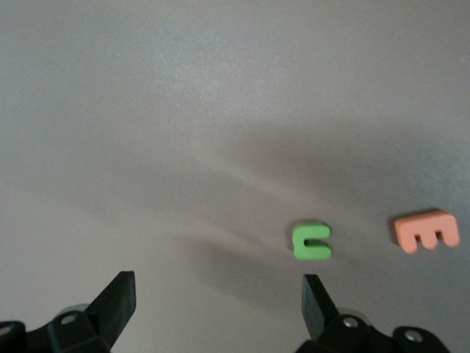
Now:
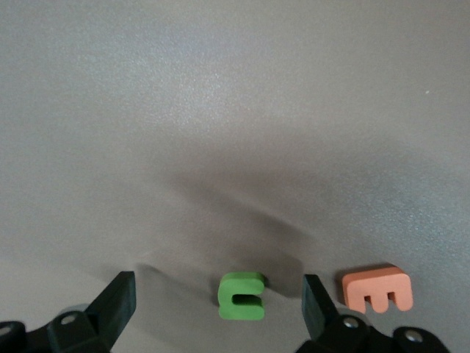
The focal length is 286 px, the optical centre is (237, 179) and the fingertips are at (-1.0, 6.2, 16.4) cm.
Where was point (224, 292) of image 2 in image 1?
[297, 237]
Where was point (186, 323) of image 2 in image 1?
[267, 264]
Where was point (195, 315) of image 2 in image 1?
[275, 257]
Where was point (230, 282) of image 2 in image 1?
[302, 229]
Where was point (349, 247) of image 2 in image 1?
[398, 196]
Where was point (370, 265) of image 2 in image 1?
[418, 209]
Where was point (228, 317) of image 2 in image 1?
[302, 257]
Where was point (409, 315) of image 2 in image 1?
[456, 250]
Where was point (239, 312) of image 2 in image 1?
[310, 253]
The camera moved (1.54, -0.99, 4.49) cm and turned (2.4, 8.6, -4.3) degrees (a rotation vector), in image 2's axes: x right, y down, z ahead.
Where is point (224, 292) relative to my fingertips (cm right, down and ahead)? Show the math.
Same point in image 1: (297, 237)
Lens distortion: small
Without the rotation = (297, 237) rotated by (-2.4, -8.6, 4.3) degrees = (249, 251)
Shift in y = 251 - 292 = -41 px
Pixels from centre = 251 - 179 = 72 px
Depth = (focal length × move down - pixels from centre × move ahead) / shift = (286 × (-0.99) - 72 × 4.49) / (-41) = (-283.14 - 323.28) / (-41) = -606.42 / (-41) = 14.8 cm
Right of the camera = (x - centre x) × depth / focal length = (224 - 237) × 14.8 / 286 = -0.7 cm
Down from the camera = (y - centre y) × depth / focal length = (292 - 179) × 14.8 / 286 = 5.8 cm
Offset = (right, down, depth) - fingertips = (-0.7, 5.8, 14.8) - (-1.0, 6.2, 16.4) = (0.3, -0.4, -1.6) cm
Between the fingers? yes
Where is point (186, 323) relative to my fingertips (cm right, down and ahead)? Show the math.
Same point in image 1: (267, 264)
Lens distortion: small
Without the rotation = (267, 264) rotated by (-2.4, -8.6, 4.3) degrees = (217, 277)
Shift in y = 277 - 323 = -46 px
Pixels from centre = 277 - 179 = 98 px
Depth = (focal length × move down - pixels from centre × move ahead) / shift = (286 × (-0.99) - 98 × 4.49) / (-46) = (-283.14 - 440.02) / (-46) = -723.16 / (-46) = 15.7 cm
Right of the camera = (x - centre x) × depth / focal length = (186 - 237) × 15.7 / 286 = -2.8 cm
Down from the camera = (y - centre y) × depth / focal length = (323 - 179) × 15.7 / 286 = 7.9 cm
Offset = (right, down, depth) - fingertips = (-2.8, 7.9, 15.7) - (-1.0, 6.2, 16.4) = (-1.8, 1.7, -0.7) cm
Between the fingers? maybe
